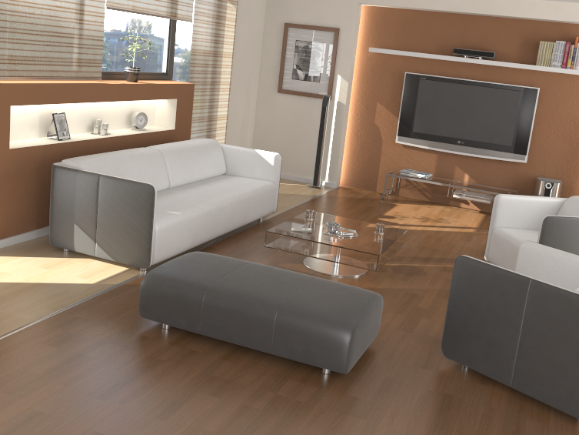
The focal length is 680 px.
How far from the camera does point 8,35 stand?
4879mm

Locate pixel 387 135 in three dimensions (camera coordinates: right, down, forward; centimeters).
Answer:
(125, -104, 861)

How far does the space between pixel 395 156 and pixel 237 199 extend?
10.8 feet

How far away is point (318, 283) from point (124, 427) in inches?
56.8

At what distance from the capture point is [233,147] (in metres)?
6.84

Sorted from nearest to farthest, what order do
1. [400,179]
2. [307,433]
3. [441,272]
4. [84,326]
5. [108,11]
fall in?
[307,433]
[84,326]
[441,272]
[108,11]
[400,179]

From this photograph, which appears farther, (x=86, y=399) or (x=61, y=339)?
(x=61, y=339)

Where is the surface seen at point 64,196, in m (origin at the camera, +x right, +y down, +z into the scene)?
(-1.63, -0.15, 4.98)

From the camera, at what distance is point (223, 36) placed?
775 cm

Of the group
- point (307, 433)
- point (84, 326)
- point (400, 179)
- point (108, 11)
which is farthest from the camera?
point (400, 179)

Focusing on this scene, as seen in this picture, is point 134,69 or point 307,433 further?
point 134,69

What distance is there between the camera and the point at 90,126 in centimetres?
618

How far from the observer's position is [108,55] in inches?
250

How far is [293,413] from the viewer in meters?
3.24

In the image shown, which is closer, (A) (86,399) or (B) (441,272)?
(A) (86,399)

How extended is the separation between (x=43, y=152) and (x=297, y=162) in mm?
4086

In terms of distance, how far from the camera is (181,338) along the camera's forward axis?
12.9 ft

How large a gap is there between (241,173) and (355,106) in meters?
2.49

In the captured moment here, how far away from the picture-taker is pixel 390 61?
8.42 m

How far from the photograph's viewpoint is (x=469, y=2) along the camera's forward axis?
7698 millimetres

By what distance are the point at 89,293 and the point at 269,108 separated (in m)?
4.96

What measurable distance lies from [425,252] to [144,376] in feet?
11.2

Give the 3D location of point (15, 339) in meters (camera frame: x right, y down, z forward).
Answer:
(-1.46, 0.64, 3.70)
